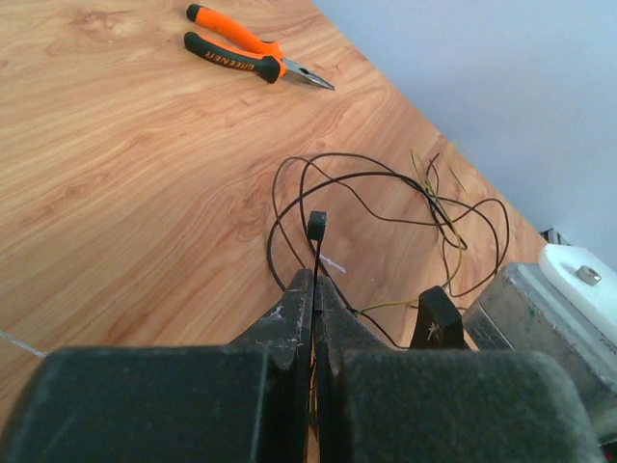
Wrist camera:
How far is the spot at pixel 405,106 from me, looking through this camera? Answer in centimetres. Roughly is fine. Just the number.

55

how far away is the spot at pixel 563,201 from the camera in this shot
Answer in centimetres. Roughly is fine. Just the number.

63

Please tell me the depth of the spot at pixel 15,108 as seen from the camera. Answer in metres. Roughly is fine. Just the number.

0.21

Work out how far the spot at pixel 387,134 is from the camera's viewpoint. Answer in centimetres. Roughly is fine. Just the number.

47

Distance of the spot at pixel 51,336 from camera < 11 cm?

No

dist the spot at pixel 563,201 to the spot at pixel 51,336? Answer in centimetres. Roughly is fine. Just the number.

71

